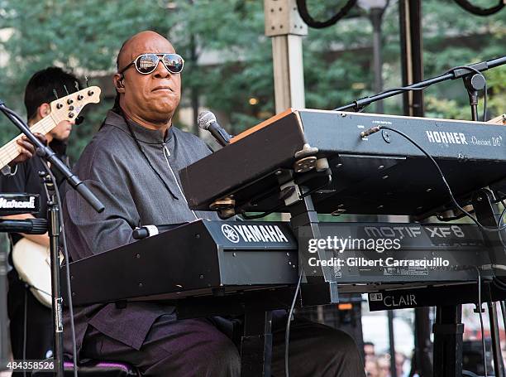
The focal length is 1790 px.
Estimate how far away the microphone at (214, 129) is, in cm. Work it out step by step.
Edges: (199, 114), (230, 141)
Real size across the line of sight ≈ 13.9 cm
Apparent size = √((230 − 199)² + (141 − 114)²) = 41 px
Distance from the camera = focal length × real size / apparent size = 1790 × 13.9 / 41 = 606.9 cm
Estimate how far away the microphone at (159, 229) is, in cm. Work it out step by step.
Edges: (133, 238), (187, 222)
Real size across the line of sight ≈ 16.4 cm
Apparent size = √((187 − 133)² + (238 − 222)²) = 56 px
Distance from the camera = focal length × real size / apparent size = 1790 × 16.4 / 56 = 524.2 cm
